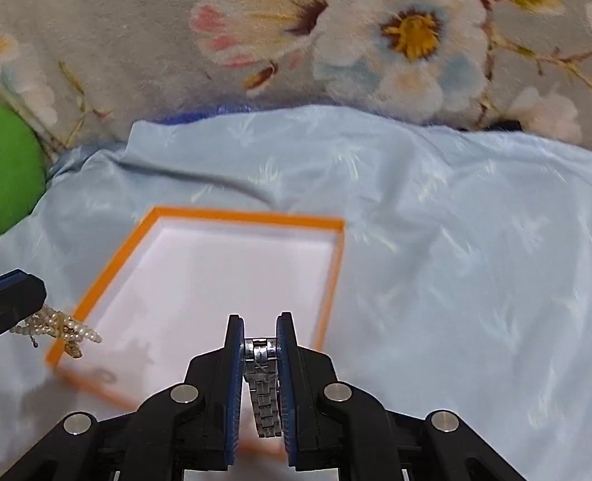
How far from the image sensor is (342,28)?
340mm

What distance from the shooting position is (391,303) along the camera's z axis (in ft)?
0.89

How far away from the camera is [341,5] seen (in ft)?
1.04

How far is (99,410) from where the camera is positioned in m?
0.21

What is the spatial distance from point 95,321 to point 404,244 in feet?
0.95

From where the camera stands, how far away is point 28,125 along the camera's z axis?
0.47 m

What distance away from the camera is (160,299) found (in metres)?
0.30

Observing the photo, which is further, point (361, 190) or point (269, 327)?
point (361, 190)

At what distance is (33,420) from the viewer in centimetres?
20.0

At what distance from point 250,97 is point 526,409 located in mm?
454

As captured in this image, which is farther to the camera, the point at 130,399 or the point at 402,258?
the point at 402,258

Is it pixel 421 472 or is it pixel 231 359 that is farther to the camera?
pixel 231 359

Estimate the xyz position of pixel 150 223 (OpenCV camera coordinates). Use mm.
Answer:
(-156, -19, 352)

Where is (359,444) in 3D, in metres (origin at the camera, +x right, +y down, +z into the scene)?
(0.014, 0.042, 0.062)

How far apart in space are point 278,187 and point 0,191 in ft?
1.51

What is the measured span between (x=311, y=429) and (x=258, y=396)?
0.05 meters

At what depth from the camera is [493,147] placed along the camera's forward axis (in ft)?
1.23

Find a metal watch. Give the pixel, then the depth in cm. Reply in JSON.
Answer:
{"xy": [262, 386], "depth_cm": 11.7}
